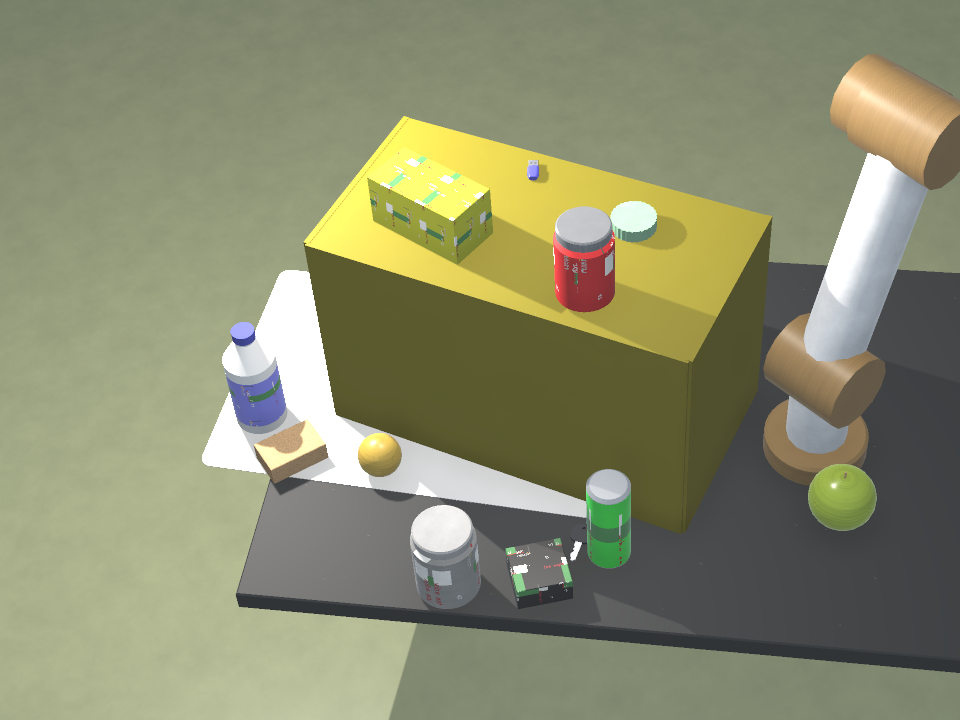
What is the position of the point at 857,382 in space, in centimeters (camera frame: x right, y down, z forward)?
(44.9, 2.7, 204.4)

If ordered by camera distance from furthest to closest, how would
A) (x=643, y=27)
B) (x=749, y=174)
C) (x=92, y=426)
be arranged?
(x=643, y=27), (x=749, y=174), (x=92, y=426)

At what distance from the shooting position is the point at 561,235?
1.89 metres

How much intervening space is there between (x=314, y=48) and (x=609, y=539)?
87.27 inches

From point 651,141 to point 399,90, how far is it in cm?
59.1

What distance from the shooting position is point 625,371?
195.3cm

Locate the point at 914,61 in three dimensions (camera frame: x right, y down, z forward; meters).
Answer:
(0.965, -0.663, 3.814)

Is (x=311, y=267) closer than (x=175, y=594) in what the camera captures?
Yes

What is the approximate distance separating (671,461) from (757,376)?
0.899ft

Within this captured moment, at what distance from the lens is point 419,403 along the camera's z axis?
85.94 inches

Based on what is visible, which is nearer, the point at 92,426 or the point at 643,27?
the point at 92,426

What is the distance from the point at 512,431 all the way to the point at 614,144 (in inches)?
65.52

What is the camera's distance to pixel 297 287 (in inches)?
96.89

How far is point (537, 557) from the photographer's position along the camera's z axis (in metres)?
2.07

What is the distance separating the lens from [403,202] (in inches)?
79.33

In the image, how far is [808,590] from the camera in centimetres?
205.4

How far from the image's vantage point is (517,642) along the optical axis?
2837mm

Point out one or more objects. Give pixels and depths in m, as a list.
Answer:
- jar (445,557): 1.990 m
- can (608,518): 2.016 m
